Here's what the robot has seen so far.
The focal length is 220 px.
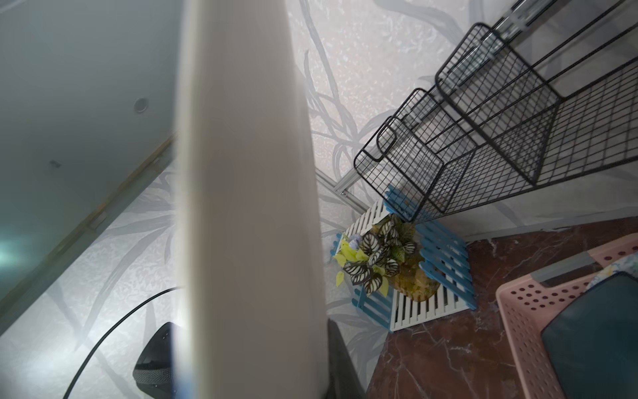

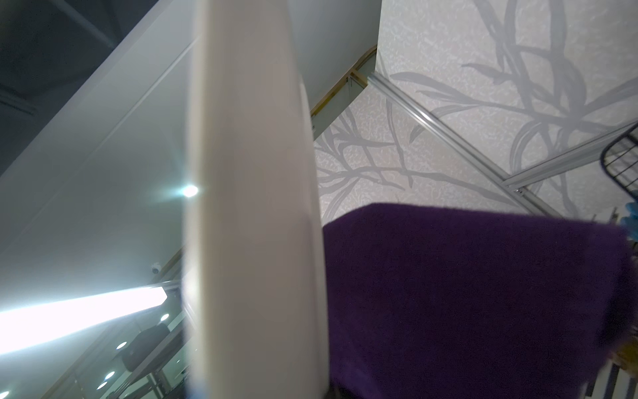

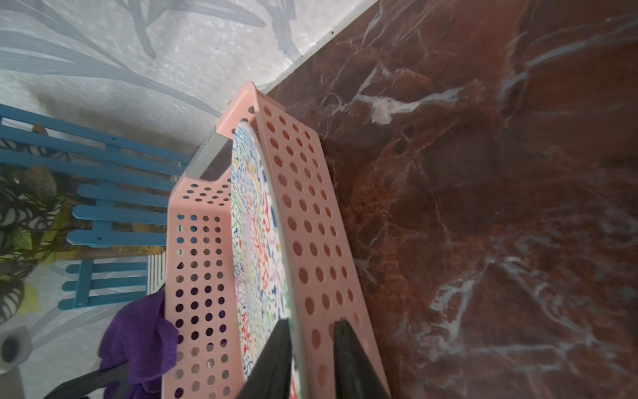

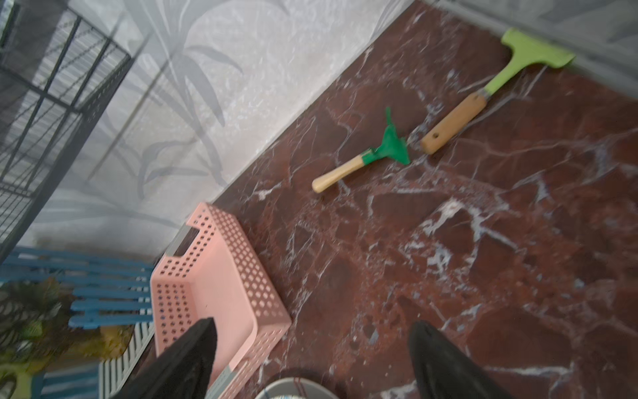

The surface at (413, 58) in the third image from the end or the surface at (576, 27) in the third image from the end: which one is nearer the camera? The surface at (576, 27) in the third image from the end.
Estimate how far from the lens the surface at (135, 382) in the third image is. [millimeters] Roughly 213 mm.
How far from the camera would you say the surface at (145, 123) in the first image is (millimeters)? Roughly 2006 mm.
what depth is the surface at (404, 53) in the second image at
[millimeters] Roughly 642 mm.
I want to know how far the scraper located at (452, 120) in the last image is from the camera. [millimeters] Roughly 273 mm.
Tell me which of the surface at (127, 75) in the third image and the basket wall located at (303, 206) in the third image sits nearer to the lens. The basket wall located at (303, 206) in the third image.
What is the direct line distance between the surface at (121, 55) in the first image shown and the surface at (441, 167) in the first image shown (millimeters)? Roughly 2041 mm.
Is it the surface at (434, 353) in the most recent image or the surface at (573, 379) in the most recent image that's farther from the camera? The surface at (573, 379) in the most recent image.
